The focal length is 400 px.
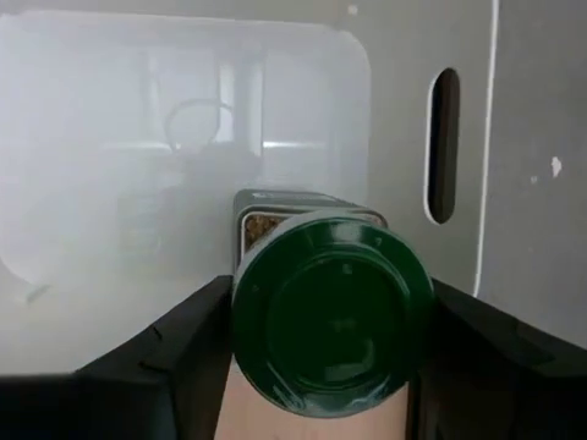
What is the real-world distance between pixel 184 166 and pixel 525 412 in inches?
6.46

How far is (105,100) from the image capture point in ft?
0.578

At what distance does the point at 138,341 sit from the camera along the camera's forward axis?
67mm

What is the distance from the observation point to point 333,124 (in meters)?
0.199

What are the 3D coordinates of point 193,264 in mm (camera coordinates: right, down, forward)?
(-49, 22, 194)

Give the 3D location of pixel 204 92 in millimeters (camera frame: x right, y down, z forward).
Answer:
(-42, -60, 185)

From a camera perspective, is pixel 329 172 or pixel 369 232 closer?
pixel 369 232

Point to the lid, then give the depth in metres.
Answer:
(251, 320), 0.082 metres

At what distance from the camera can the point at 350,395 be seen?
3.37 inches

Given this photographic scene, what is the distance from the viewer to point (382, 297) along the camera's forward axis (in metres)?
0.084

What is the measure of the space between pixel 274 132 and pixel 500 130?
0.131m

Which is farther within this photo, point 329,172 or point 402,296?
point 329,172

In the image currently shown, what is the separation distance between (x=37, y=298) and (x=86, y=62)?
112 millimetres

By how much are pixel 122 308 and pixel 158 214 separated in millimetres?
50

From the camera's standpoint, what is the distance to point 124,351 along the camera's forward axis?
0.064 m

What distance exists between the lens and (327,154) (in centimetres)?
20.1

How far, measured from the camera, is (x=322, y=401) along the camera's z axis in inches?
3.35

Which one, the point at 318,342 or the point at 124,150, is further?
the point at 124,150
